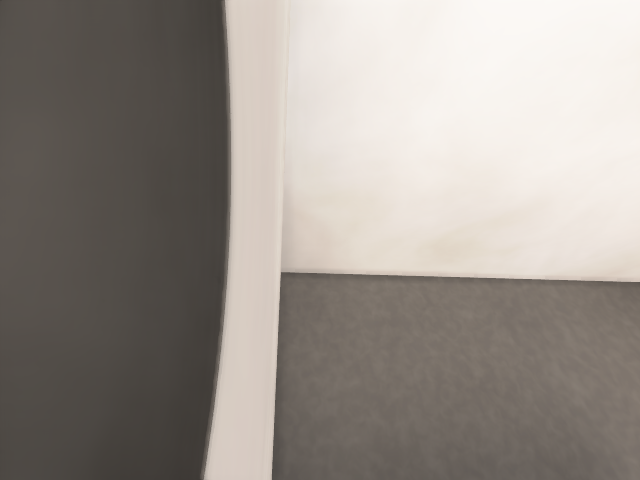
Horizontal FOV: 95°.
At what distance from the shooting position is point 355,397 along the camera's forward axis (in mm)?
1039

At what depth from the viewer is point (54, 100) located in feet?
0.428

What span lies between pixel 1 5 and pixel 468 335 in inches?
56.29

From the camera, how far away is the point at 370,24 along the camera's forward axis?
0.540 m

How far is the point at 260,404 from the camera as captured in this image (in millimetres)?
66

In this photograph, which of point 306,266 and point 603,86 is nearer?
point 603,86

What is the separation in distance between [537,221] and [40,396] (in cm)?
130.5

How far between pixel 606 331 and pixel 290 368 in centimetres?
143.0

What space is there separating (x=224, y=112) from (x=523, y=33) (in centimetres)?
58.4

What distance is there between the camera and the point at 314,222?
101.2 cm

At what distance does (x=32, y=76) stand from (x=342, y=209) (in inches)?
34.05

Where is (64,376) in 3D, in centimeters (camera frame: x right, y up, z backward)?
(-12.5, -6.7, -14.4)

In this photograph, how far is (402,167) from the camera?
2.705ft

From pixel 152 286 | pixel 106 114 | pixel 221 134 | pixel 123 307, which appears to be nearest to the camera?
pixel 106 114

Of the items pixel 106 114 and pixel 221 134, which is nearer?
pixel 106 114

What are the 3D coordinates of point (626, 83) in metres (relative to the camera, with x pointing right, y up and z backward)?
(0.681, 0.348, -0.650)

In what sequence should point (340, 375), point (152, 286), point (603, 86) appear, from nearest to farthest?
point (152, 286), point (603, 86), point (340, 375)

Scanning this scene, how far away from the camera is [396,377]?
1096 mm

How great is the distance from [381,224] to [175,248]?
834mm

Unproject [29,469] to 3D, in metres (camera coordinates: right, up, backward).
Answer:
(-0.124, -0.098, -0.125)

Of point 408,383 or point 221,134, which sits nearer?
point 221,134

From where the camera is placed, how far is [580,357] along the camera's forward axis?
123.6 cm

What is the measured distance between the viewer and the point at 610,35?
57.0cm
